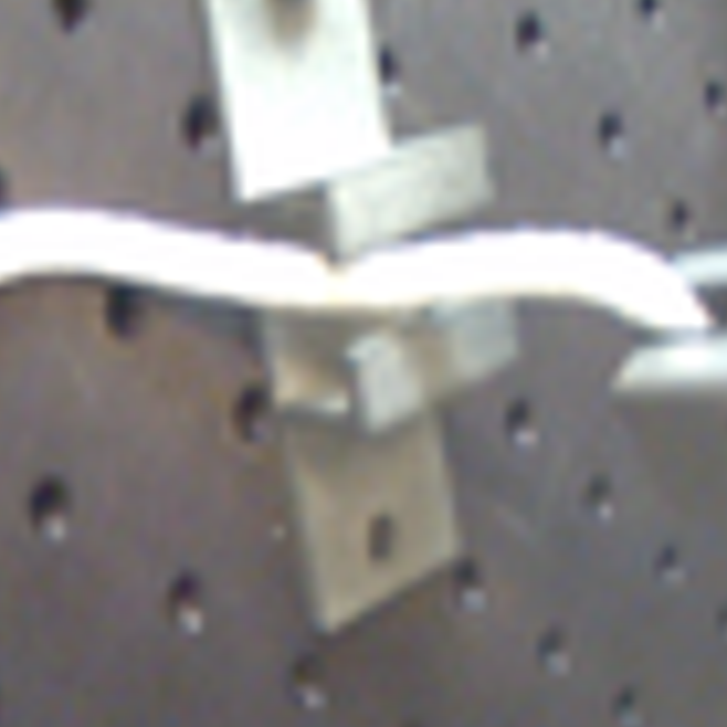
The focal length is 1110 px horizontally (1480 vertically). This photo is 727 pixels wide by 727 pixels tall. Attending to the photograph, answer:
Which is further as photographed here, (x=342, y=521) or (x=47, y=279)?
(x=342, y=521)

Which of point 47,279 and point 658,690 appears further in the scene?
point 658,690

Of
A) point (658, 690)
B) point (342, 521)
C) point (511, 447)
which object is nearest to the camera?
point (342, 521)

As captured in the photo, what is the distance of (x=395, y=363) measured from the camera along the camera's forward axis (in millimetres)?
153

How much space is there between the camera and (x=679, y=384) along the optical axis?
122mm

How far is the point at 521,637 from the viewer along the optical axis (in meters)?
0.202

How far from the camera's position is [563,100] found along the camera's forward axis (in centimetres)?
20.6

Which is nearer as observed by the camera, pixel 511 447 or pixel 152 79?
pixel 152 79

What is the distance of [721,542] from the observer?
0.235m

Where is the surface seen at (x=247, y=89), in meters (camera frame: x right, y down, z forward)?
(-0.018, -0.031, 0.166)

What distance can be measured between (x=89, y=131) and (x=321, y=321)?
0.140 feet

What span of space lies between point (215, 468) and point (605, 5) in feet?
0.347

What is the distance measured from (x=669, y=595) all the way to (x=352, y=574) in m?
0.082

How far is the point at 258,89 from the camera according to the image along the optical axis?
0.547ft

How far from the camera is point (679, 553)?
0.227 m

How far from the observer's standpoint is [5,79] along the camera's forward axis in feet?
0.488

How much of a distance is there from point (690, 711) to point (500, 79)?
11.1cm

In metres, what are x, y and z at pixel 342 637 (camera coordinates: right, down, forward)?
(-0.004, 0.034, 0.181)

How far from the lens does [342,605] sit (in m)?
0.176

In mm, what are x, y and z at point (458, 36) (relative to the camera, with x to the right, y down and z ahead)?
(17, -43, 192)

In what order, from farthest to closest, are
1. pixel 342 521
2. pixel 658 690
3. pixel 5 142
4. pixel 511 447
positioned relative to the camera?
pixel 658 690 → pixel 511 447 → pixel 342 521 → pixel 5 142

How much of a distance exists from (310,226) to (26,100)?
43mm

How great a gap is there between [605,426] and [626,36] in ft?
0.195
